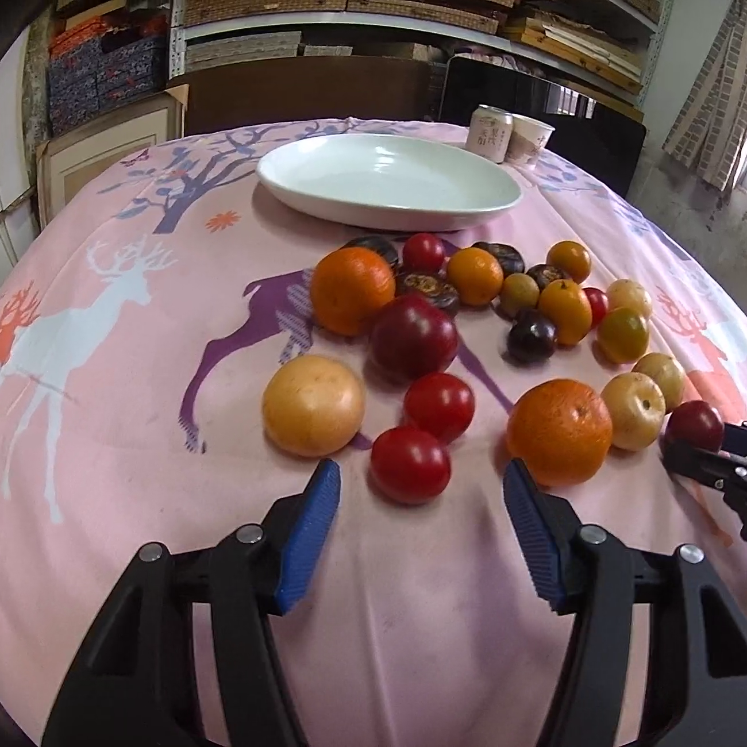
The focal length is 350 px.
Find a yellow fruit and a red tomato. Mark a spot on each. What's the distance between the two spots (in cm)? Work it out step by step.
Yellow fruit: at (311, 405), depth ≈ 12.8 cm
Red tomato: at (409, 462), depth ≈ 12.5 cm
Difference in the image plane ≈ 4.2 cm
Depth difference = 12.8 − 12.5 = 0.3 cm
Distance = √(difference in the image plane² + depth difference²) = √(4.2² + 0.3²) = 4.2 cm
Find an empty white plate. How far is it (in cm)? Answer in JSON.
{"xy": [389, 172], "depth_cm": 34.9}
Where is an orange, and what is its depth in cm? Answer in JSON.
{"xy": [559, 430], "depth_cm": 13.3}
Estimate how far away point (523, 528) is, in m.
0.093
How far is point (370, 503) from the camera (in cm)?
13.4
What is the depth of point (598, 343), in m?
0.224
